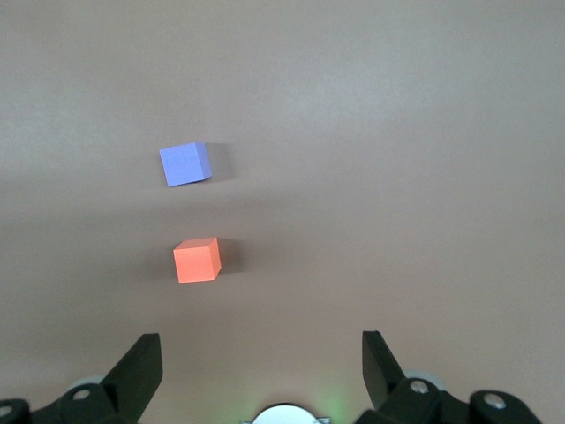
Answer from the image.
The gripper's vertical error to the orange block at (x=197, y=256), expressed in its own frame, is 6.0 cm down.
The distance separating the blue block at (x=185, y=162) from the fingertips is 42.7 cm.
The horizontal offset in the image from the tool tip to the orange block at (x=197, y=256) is 13.2 cm left.
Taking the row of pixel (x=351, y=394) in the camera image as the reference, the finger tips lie above it.
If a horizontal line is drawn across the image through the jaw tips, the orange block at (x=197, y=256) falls above it.
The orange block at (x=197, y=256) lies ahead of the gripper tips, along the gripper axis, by 40.7 cm.
